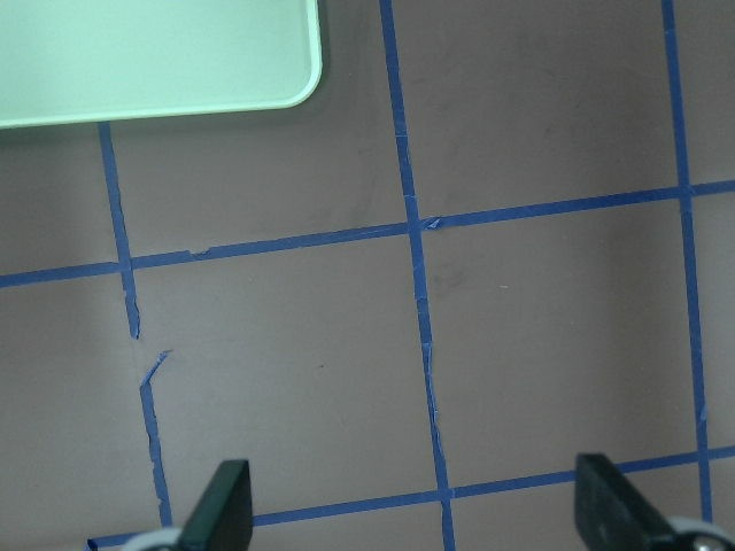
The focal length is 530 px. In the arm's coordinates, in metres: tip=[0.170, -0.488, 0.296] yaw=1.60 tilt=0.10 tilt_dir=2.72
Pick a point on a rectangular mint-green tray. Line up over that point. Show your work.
Rectangular mint-green tray: pixel (80, 60)
Spot straight below the gripper: (372, 339)
Offset right in the image ≈ -0.231 m
Offset up in the image ≈ 0.234 m
Image right, in the arm's axes = (cos(yaw), sin(yaw)) = (cos(1.60), sin(1.60)) = (-0.029, 1.000)
Image up, in the arm's axes = (-sin(yaw), cos(yaw)) = (-1.000, -0.029)
Move = offset right × image right + offset up × image up = -0.231 × (-0.029, 1.000) + 0.234 × (-1.000, -0.029) = (-0.227, -0.238) m
Target = tip + move = (0.170, -0.488) + (-0.227, -0.238) = (-0.057, -0.726) m
Distance to move = √((-0.227)² + (-0.238)²) = 0.329 m
Lined up already (within 0.02 m)? 0.329 ≥ 0.02, so no
